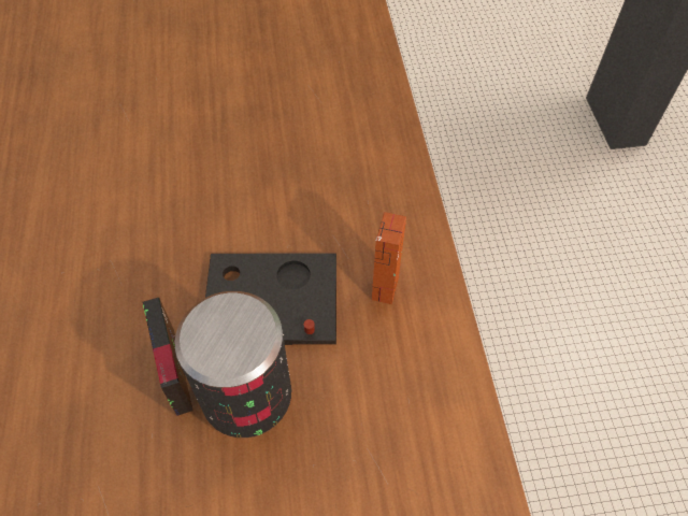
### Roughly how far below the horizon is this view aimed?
Around 57 deg.

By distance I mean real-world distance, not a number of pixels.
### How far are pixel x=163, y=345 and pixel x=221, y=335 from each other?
Around 0.08 m.

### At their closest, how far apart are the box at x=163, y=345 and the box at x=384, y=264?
Around 0.17 m.

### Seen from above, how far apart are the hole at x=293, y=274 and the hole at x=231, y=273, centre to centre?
Around 0.06 m.

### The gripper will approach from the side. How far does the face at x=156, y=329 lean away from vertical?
Around 90 deg.

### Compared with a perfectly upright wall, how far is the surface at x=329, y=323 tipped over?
Around 89 deg.

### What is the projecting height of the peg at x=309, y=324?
Around 0.01 m.

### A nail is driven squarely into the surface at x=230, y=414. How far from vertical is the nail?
Around 90 deg.

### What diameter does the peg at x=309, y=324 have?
Around 0.01 m.

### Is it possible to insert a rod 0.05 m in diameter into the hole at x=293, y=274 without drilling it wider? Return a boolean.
False

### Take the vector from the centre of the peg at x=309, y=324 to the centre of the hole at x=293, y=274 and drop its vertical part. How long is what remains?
Around 0.06 m.

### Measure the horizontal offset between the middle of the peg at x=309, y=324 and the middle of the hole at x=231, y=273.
Around 0.09 m.

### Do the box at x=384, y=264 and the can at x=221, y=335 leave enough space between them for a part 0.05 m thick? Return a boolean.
True

